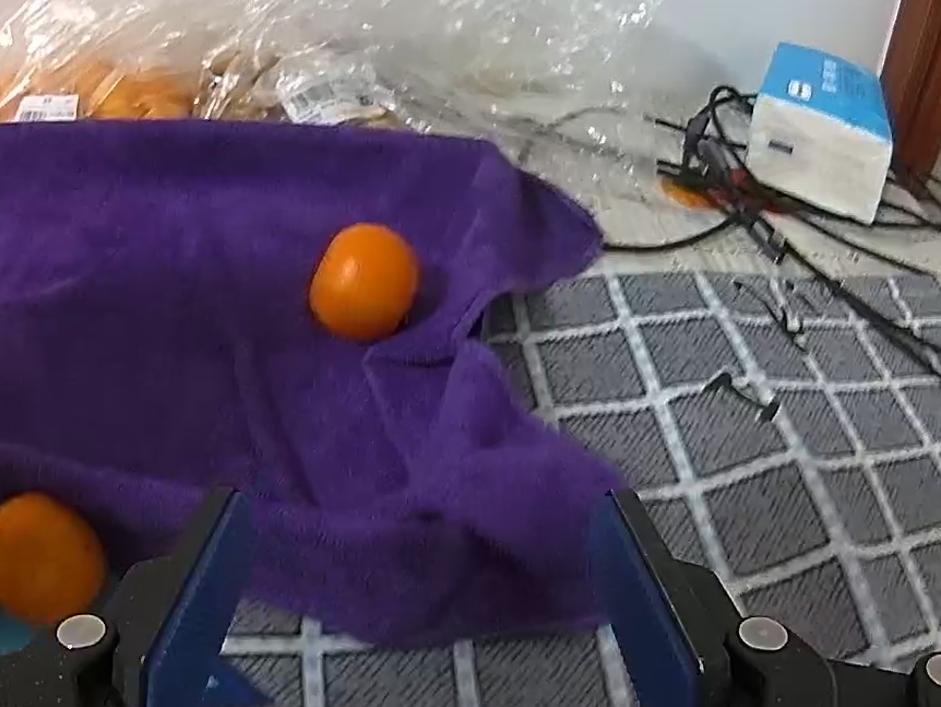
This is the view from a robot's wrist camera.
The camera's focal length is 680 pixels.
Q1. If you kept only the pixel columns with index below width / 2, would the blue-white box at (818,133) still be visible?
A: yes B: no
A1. B

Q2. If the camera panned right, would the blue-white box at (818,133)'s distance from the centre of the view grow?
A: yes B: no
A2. B

